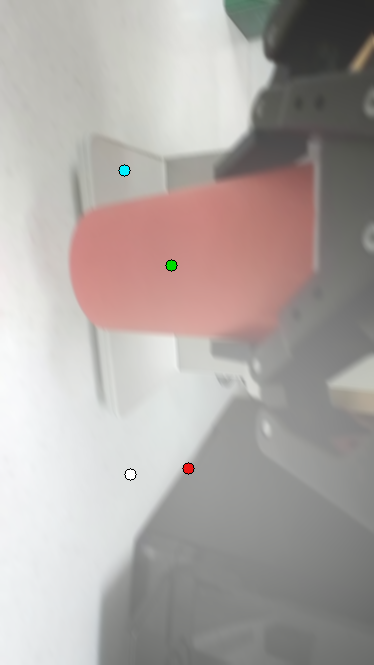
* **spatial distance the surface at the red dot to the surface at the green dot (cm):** 36
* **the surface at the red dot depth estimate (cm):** 45
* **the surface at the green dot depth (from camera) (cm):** 15
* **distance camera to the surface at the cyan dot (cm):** 25
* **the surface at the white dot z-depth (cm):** 33
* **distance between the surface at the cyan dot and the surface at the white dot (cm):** 25
